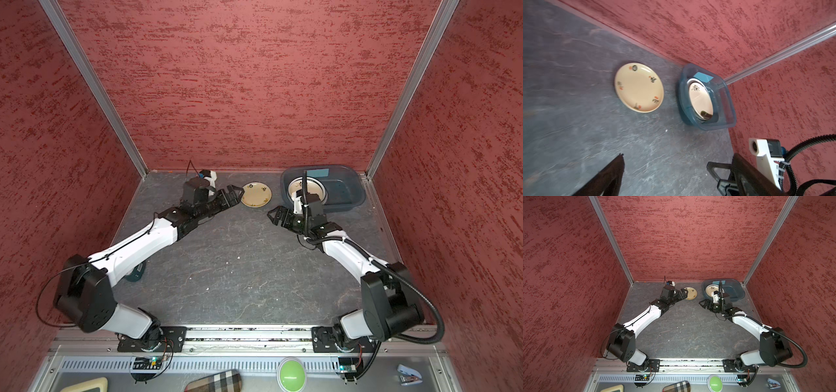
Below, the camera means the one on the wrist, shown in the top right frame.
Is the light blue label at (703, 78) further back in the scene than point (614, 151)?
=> yep
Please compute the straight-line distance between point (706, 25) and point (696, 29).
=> 3.3 cm
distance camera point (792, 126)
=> 51.4 cm
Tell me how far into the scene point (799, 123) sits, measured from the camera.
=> 49.8 cm
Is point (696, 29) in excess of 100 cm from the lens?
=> nope
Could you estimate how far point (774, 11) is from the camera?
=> 37.3 cm
